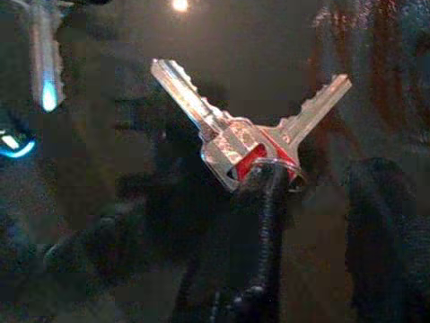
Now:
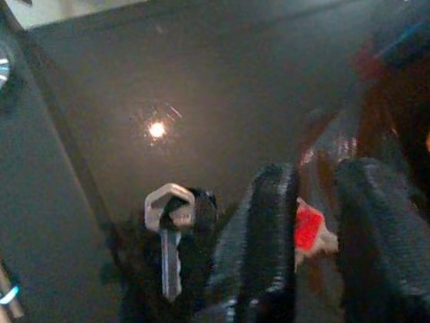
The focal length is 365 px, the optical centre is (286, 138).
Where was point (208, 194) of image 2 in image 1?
out of view
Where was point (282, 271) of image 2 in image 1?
on the gripper
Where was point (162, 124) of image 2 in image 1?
out of view
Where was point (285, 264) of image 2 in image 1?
on the gripper
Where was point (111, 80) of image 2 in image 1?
out of view
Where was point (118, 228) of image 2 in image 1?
out of view
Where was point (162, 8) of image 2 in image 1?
out of view
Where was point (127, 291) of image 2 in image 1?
out of view
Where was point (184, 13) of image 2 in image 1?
out of view
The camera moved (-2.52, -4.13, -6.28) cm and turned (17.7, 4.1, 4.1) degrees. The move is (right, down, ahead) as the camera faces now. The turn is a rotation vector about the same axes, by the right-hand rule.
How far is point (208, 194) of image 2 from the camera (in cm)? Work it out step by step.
Same point in image 1: out of view, so can't triangulate
Depth ≈ 17.7 cm
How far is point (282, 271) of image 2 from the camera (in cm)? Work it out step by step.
Same point in image 1: it moves with the camera, so can't triangulate
Depth ≈ 6.1 cm
